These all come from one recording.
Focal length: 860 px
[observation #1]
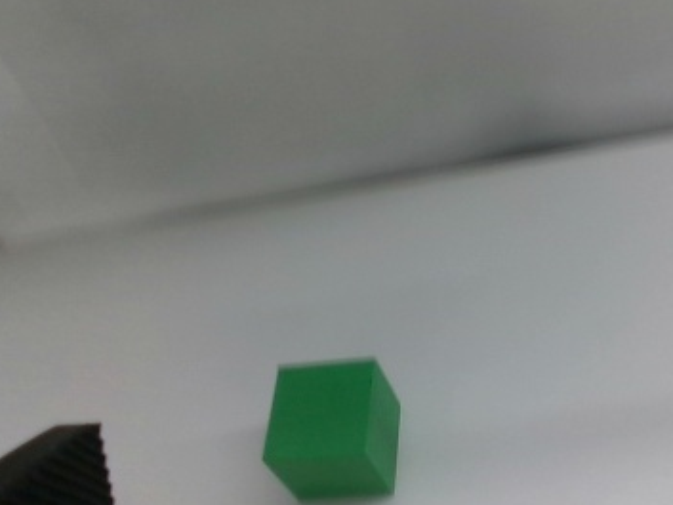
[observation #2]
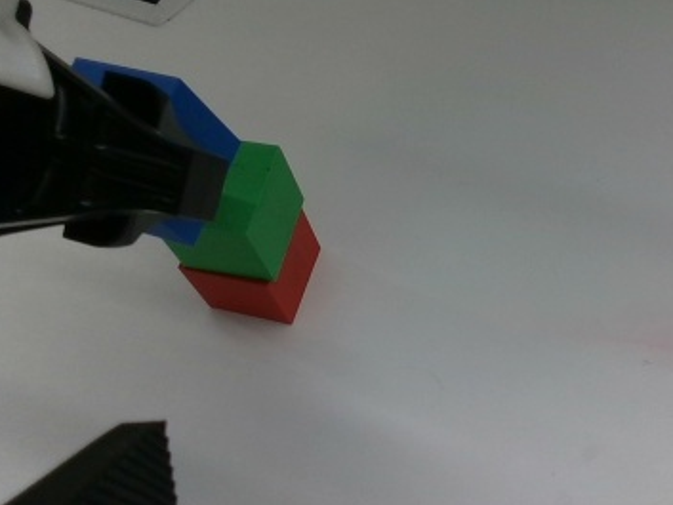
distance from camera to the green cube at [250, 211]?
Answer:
16.0 inches
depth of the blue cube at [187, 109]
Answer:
14.8 inches
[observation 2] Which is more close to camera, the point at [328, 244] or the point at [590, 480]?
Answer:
the point at [590, 480]
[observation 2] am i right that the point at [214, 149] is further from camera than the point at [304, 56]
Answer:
no
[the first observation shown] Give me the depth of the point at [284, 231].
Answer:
21.9 inches
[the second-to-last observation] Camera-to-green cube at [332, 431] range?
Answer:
15.7 inches
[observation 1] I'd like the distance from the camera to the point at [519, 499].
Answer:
15.8 inches
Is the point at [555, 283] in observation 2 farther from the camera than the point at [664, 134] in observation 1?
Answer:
no
